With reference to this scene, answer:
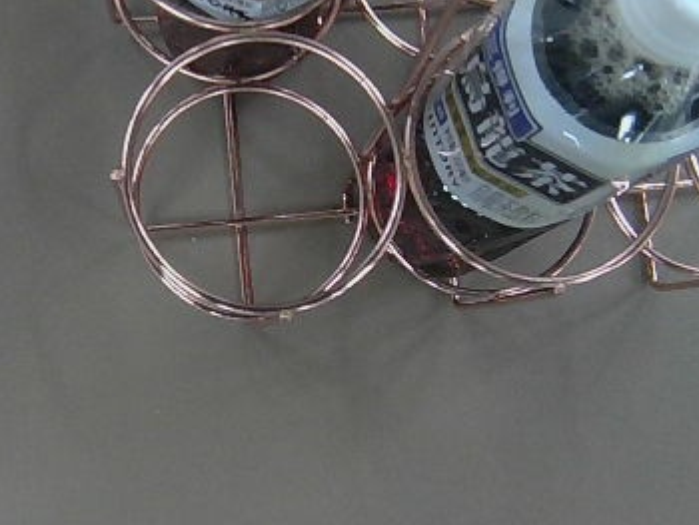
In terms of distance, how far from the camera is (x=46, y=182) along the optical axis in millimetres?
384

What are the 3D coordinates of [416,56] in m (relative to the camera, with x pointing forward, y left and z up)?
(0.411, -0.028, 0.089)

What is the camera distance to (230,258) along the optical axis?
39.3cm

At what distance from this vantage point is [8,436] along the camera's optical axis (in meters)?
0.370

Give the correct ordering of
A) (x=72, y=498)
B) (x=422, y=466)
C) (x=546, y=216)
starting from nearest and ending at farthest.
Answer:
(x=546, y=216)
(x=72, y=498)
(x=422, y=466)

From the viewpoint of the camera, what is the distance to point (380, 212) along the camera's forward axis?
0.350 meters

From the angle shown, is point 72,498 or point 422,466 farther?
point 422,466

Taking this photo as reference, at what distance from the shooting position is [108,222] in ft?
1.267

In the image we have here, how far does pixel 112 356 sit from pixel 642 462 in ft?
0.755

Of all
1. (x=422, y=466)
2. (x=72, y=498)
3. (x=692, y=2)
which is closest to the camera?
(x=692, y=2)

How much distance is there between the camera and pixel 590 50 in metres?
0.223

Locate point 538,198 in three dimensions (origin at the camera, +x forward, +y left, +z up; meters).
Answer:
(0.269, -0.052, 0.018)

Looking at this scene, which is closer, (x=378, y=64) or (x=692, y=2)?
(x=692, y=2)

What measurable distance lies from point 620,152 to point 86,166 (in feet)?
0.771

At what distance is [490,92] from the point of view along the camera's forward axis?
0.816ft

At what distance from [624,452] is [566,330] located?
57mm

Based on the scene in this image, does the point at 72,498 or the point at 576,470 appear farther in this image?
the point at 576,470

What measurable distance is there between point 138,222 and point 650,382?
229 mm

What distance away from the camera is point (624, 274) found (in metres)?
0.421

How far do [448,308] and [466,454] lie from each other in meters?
0.062

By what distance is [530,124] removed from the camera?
0.235m

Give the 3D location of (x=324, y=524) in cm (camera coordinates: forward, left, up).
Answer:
(38.7, 1.0, -11.0)

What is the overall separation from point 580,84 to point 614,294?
0.689ft
